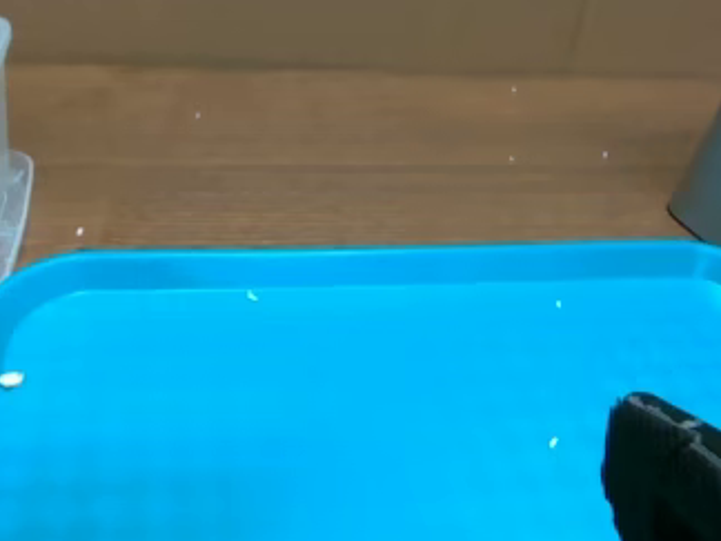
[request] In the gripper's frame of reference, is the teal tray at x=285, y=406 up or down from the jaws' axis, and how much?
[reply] down 0.152 m
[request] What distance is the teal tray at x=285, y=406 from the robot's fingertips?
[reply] 0.220 m
